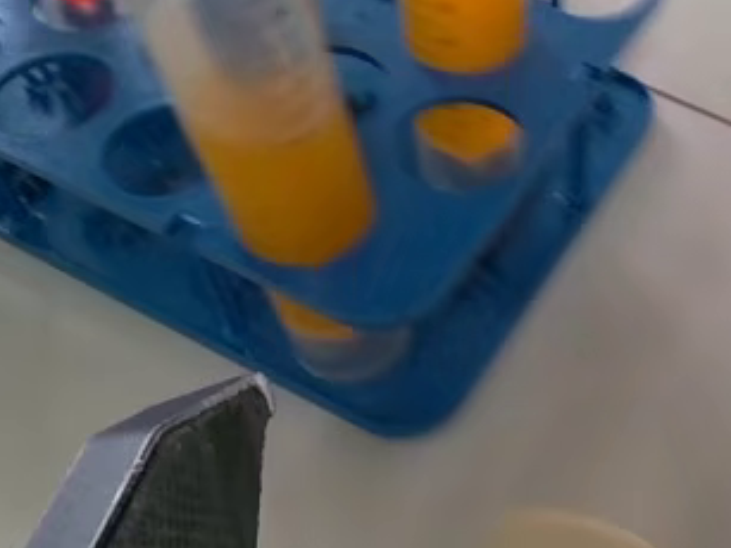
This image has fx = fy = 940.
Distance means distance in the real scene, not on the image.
Measure pixel x=405, y=287 to pixel x=391, y=227, straight line. Tell me briefly. Answer: It's about 1.5 cm.
So how far away from us is pixel x=405, y=287 in this picture? Tell me briefly. Answer: Looks like 17.8 cm.
Answer this for the image: pixel x=179, y=32 closer to the camera than pixel x=391, y=227? (yes/no) Answer: yes
How far is pixel x=379, y=44 from me, looking through this camera? Tell me briefly. Answer: That's 21.8 cm.
Looking at this photo, what's the depth of pixel x=394, y=146? Tell me briefly. Answer: About 19.9 cm.
